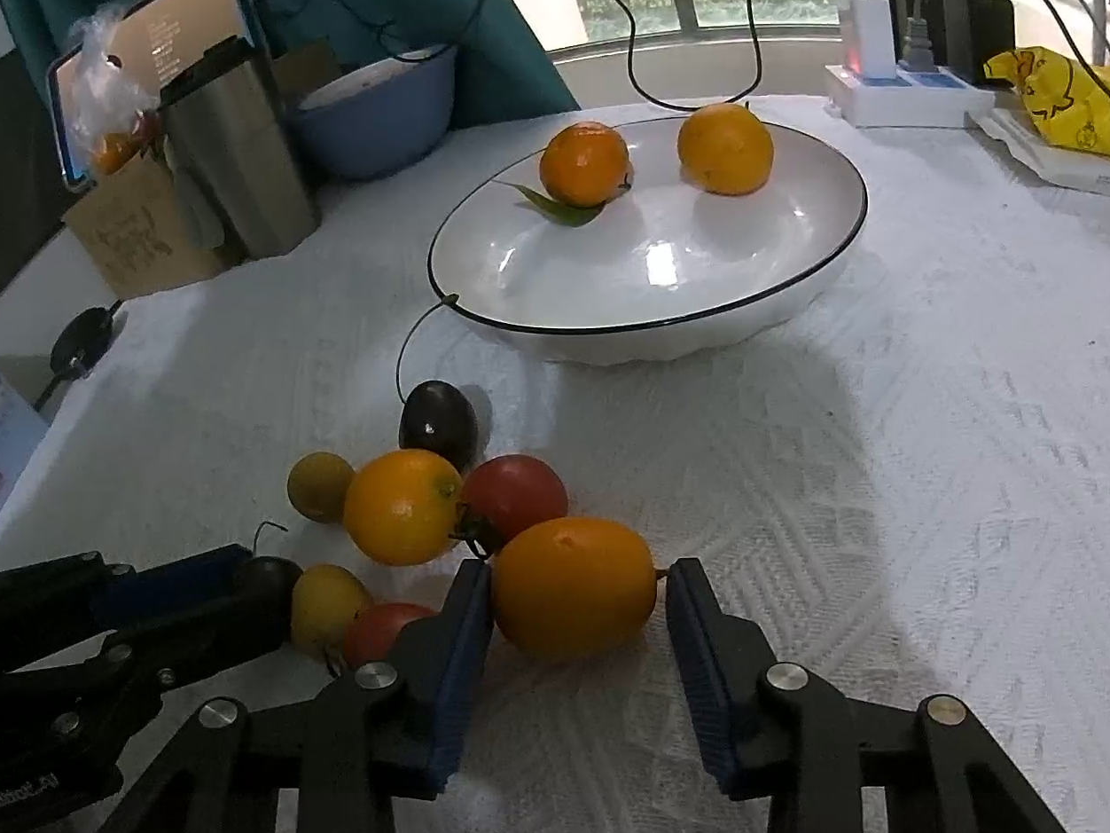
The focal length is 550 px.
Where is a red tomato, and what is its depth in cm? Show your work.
Position in the image: (516, 498)
Endpoints: (458, 523), (555, 473)
Span in the image = sqrt((555 - 458)^2 + (523 - 473)^2) = 109 px
Physical span: about 2.7 cm
Depth = focal length * physical span / span in the image = 550 * 2.7 / 109 = 13.6 cm
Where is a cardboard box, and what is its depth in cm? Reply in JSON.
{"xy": [135, 231], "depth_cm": 33.9}
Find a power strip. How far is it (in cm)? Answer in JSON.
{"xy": [897, 90], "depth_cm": 24.2}
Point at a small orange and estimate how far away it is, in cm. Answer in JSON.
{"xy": [574, 586], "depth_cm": 10.5}
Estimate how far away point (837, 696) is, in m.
0.071
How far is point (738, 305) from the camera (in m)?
0.139
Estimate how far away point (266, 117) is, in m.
0.281
